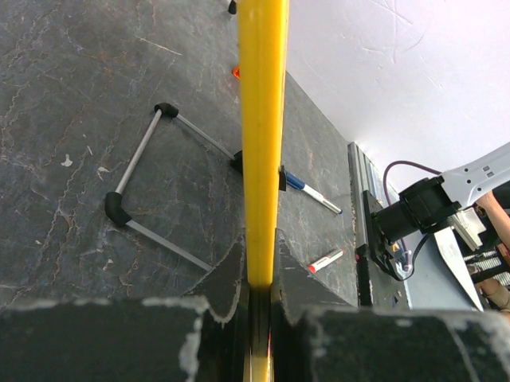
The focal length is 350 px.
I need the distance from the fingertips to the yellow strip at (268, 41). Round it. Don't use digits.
eleven centimetres
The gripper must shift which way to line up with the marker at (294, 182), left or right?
right
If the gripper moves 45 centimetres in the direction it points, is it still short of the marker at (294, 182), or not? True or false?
false
